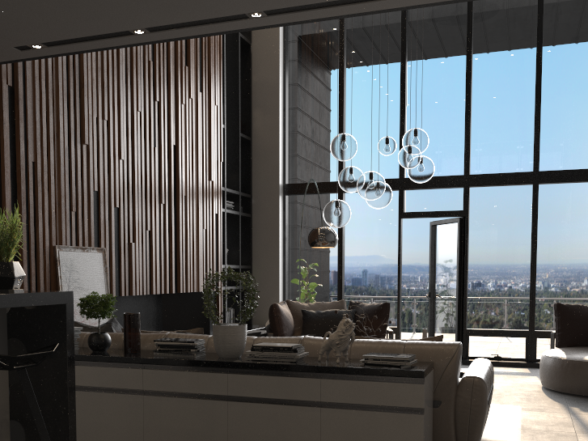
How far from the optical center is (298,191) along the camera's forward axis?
10.4 m

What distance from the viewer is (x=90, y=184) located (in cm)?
626

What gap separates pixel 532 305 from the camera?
30.6 feet

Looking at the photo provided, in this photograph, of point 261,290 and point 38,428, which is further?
point 261,290

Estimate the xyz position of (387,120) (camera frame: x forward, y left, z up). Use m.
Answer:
(10.22, -1.29, 1.35)

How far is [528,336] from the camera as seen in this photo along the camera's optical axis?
9359 mm

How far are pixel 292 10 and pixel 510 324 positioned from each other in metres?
6.65

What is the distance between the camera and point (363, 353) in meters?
4.29

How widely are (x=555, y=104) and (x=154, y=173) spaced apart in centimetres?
532

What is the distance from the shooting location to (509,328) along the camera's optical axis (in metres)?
9.50

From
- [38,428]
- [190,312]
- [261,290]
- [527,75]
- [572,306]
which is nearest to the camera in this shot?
[38,428]

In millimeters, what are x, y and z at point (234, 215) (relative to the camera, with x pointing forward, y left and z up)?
(10020, 830, 63)

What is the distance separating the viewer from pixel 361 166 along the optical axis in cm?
1029

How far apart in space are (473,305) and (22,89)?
651 centimetres

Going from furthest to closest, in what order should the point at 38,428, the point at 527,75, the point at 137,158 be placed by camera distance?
the point at 527,75
the point at 137,158
the point at 38,428

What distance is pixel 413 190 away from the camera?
395 inches

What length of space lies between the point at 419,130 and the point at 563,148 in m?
4.09

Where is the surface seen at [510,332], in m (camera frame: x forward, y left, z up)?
(9.40, -2.86, -1.47)

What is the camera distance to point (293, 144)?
10.6 m

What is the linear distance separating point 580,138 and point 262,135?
4.21 m

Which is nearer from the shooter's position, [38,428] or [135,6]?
[38,428]

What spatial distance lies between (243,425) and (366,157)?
6681mm
